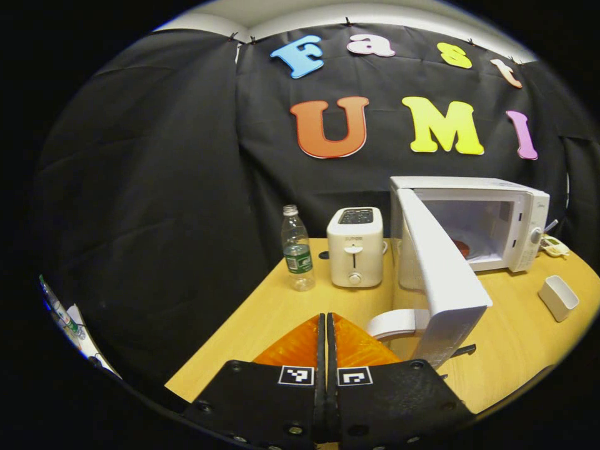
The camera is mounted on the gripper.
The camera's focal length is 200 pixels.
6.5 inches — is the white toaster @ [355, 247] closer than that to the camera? no
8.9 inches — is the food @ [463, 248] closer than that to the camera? no
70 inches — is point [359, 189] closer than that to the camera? yes
